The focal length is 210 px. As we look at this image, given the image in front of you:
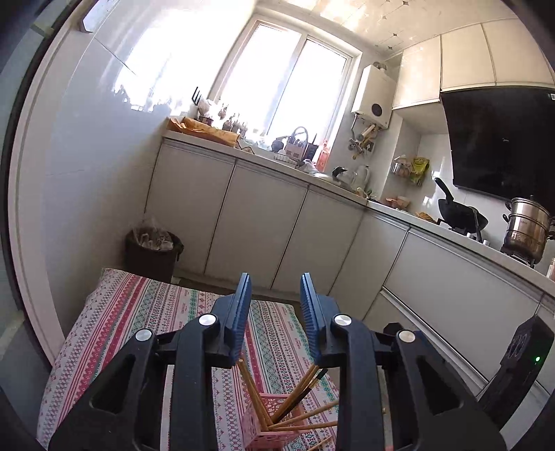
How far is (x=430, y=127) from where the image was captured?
4.133 ft

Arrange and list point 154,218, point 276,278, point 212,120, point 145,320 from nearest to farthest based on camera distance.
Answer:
point 145,320, point 154,218, point 276,278, point 212,120

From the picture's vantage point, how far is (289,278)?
127.0 centimetres

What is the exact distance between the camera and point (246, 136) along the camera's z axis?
5.115 feet

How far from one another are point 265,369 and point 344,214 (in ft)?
3.275

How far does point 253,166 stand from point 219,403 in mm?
981

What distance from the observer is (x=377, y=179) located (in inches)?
62.43

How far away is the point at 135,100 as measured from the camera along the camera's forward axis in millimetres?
486

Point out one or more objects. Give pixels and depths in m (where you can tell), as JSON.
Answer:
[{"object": "window", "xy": [284, 76]}, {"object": "pink basket", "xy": [274, 430]}, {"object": "table", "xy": [146, 312], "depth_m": 0.417}, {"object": "dark bin", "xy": [152, 254], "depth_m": 0.771}]

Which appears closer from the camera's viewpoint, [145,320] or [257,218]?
[145,320]

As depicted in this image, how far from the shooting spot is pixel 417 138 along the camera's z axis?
146.2 centimetres

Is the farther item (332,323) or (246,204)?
(246,204)

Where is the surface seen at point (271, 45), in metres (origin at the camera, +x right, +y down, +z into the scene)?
(-0.061, -1.653, 1.429)

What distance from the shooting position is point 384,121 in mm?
1515

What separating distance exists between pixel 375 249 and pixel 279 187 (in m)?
0.618

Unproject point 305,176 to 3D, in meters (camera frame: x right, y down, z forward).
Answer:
(0.146, -0.266, 1.103)

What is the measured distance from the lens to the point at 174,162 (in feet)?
3.083

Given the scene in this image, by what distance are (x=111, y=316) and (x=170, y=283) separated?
0.716m
